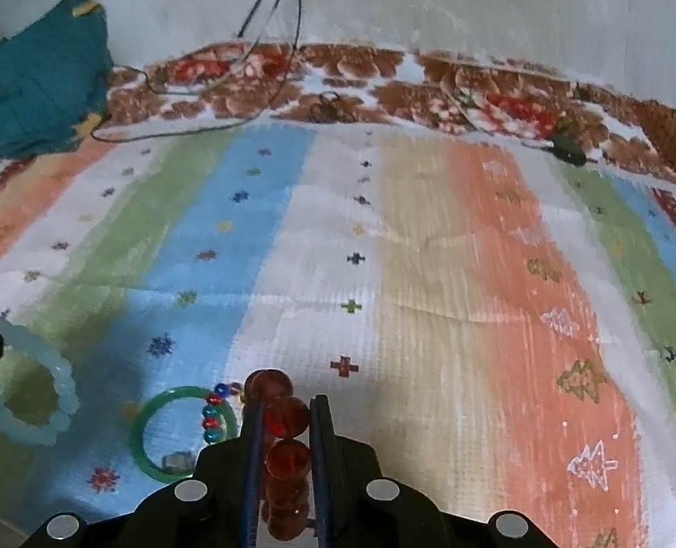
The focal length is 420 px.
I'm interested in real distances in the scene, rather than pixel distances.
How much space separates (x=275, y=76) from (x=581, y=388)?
0.799 m

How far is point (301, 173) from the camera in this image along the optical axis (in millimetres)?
516

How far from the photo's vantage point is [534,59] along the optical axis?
0.796 m

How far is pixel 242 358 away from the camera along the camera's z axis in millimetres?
291

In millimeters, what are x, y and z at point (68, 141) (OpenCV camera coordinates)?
(-498, -266, 639)

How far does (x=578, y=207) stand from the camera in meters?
0.493

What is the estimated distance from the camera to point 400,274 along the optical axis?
36.6 centimetres

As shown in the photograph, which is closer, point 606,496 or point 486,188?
point 606,496

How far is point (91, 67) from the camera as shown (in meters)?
0.772

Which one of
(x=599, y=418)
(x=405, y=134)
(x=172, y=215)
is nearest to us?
(x=599, y=418)

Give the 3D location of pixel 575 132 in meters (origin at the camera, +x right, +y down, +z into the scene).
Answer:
(0.456, -0.276, 0.669)

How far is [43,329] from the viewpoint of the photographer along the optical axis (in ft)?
0.988

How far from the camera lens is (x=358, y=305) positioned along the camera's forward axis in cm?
33.4

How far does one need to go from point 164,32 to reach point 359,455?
42.66 inches

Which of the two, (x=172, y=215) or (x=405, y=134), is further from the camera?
(x=405, y=134)

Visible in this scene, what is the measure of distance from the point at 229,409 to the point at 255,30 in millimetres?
889

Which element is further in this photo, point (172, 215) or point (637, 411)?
point (172, 215)

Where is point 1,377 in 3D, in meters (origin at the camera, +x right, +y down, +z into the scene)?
(-0.278, 0.080, 0.255)

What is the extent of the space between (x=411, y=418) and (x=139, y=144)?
1.954ft

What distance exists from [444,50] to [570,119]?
1.042ft

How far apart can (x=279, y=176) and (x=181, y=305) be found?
9.40 inches

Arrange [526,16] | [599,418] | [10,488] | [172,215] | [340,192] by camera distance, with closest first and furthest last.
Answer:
1. [10,488]
2. [599,418]
3. [172,215]
4. [340,192]
5. [526,16]

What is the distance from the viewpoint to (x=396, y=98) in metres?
0.725
